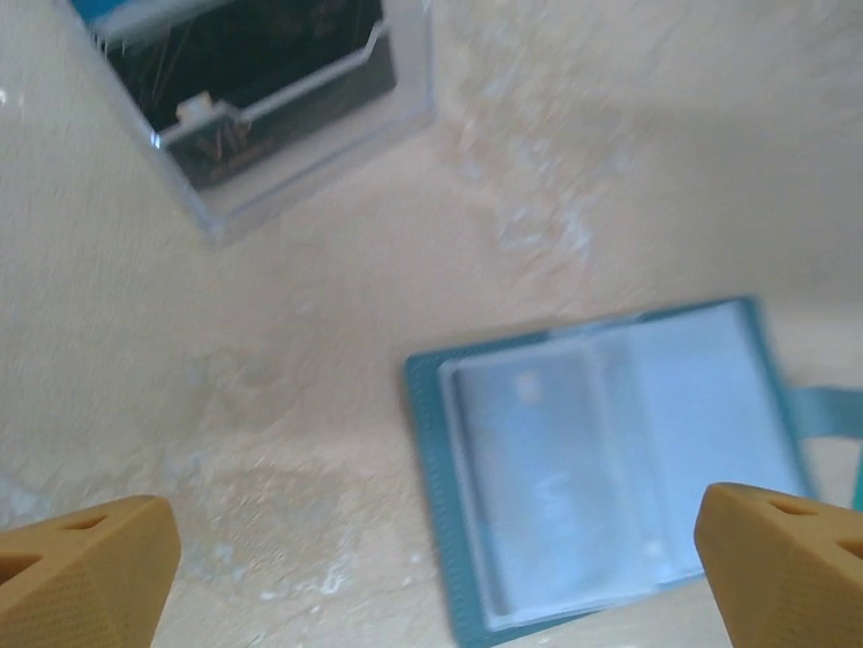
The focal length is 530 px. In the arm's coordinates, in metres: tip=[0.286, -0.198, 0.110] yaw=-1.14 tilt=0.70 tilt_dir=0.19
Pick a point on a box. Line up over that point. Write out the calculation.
Box: at (250, 100)
Going straight down, the gripper lands at: (373, 476)
Offset right in the image ≈ -0.049 m
Offset up in the image ≈ 0.121 m
Image right, in the arm's axes = (cos(yaw), sin(yaw)) = (cos(-1.14), sin(-1.14)) = (0.418, -0.909)
Image up, in the arm's axes = (-sin(yaw), cos(yaw)) = (0.909, 0.418)
Move = offset right × image right + offset up × image up = -0.049 × (0.418, -0.909) + 0.121 × (0.909, 0.418) = (0.090, 0.095) m
New position = tip + move = (0.286, -0.198) + (0.090, 0.095) = (0.376, -0.103) m
Distance to move = √(0.090² + 0.095²) = 0.131 m
Already lined up (within 0.02 m)? 0.131 ≥ 0.02, so no
